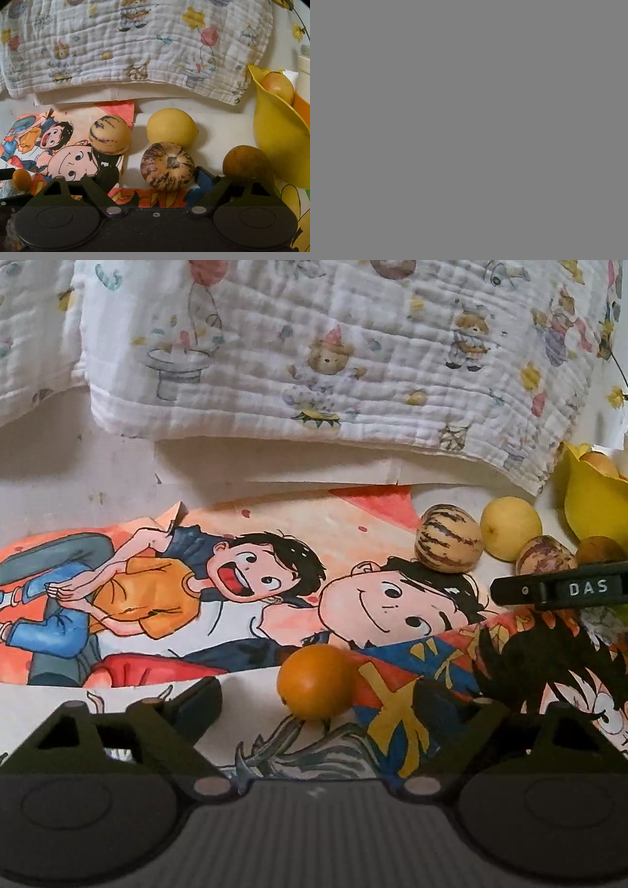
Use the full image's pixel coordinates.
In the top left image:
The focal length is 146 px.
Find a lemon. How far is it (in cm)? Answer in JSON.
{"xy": [171, 128], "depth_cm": 15.8}
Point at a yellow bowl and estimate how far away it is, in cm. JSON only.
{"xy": [275, 139], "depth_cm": 11.9}
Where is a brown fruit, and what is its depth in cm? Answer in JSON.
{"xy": [245, 163], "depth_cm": 11.6}
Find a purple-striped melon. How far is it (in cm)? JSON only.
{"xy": [167, 165], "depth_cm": 12.6}
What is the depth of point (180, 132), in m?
0.159
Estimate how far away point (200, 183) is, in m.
0.120
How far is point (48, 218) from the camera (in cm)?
3.9
